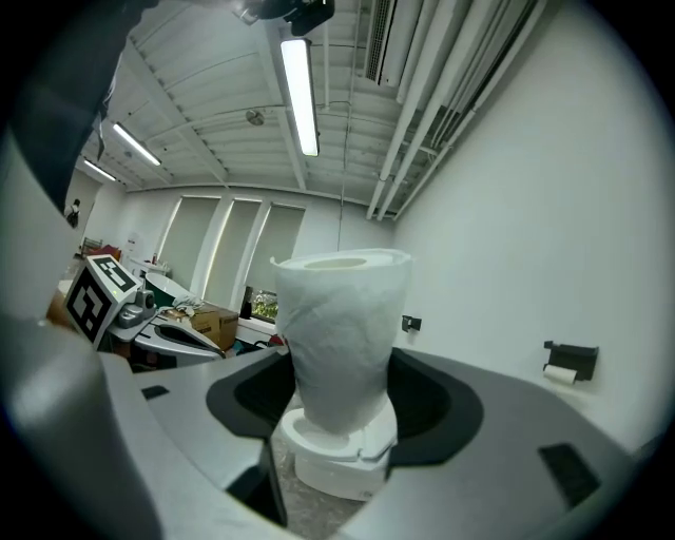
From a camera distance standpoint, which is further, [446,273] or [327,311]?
[446,273]

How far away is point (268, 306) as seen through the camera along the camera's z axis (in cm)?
249.8

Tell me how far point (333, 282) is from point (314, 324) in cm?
2.6

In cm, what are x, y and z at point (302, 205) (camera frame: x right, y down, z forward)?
(-64.5, -109.8, 262.9)

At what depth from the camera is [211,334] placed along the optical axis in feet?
4.389

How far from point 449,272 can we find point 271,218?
9.018 feet

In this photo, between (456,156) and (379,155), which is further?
(379,155)

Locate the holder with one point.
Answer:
(570, 362)

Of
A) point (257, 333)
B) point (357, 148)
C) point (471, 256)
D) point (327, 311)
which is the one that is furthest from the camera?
point (257, 333)

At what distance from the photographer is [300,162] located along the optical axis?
1.915 metres

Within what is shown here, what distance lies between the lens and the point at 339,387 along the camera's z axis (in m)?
0.087

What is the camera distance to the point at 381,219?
99.91 inches

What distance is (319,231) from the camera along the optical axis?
254.3cm

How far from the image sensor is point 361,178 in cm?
222.0

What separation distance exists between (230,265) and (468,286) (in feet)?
10.492

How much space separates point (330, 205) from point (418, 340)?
237.8 centimetres

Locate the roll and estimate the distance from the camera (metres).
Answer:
[340,338], 0.081 metres

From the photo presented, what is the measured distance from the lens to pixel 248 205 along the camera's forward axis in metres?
2.694

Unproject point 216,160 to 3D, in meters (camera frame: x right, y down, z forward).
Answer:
(-2.136, -1.872, 2.045)
